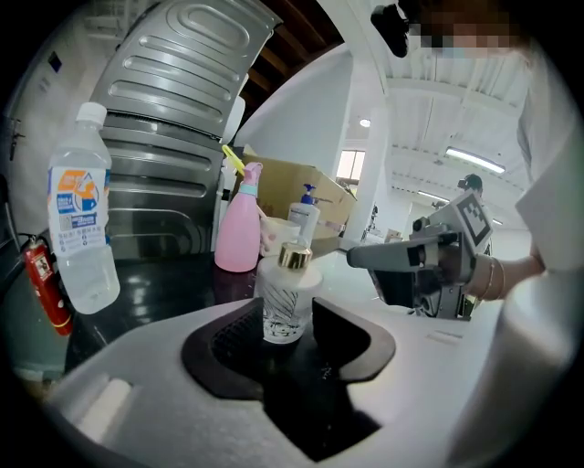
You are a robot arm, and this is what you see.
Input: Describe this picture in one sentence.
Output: A wide-angle view over a gripper's black jaws shows a small clear bottle with a gold collar, with other bottles, a cardboard box and a red fire extinguisher behind it, and a person at the right holding a grey device.
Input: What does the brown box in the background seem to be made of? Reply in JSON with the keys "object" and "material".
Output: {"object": "brown box", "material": "cardboard"}
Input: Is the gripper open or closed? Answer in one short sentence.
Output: The gripper is open, with a gap between its two black jaws.
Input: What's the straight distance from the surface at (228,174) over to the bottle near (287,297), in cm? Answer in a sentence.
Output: Taking depth into account, the surface at (228,174) and the bottle near (287,297) are 116.0 centimeters apart.
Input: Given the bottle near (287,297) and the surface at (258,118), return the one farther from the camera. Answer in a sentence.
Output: For the bottle near (287,297) versus the surface at (258,118), the deeper object is the surface at (258,118).
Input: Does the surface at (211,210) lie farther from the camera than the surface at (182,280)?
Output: yep
